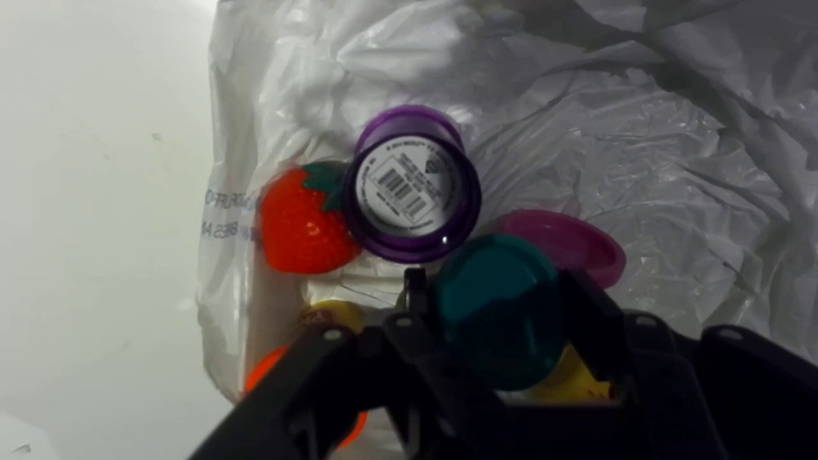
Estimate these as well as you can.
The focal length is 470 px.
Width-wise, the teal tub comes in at 41 mm.
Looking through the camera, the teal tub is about 153 mm away.
